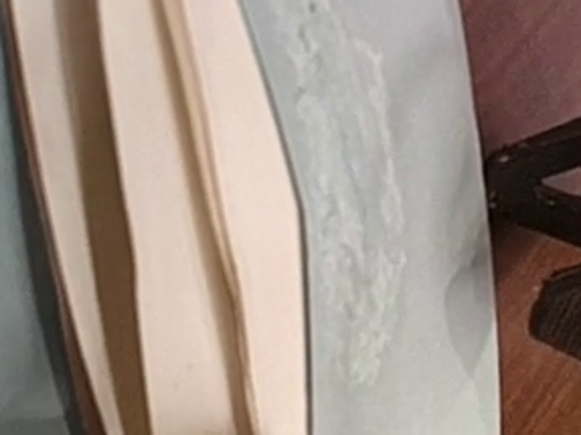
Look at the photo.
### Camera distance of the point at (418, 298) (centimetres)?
15 cm.

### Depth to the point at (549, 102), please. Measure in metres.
0.21 m.

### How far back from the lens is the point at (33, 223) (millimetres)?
83 mm.

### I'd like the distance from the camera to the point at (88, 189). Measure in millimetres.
83 mm.

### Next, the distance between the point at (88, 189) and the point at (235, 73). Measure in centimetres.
3 cm.

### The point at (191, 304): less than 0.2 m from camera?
Yes.

